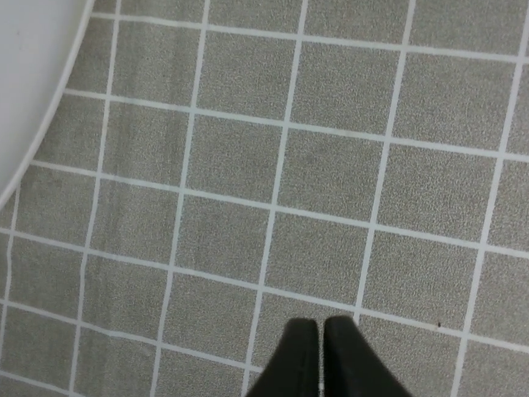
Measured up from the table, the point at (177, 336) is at 0 mm.
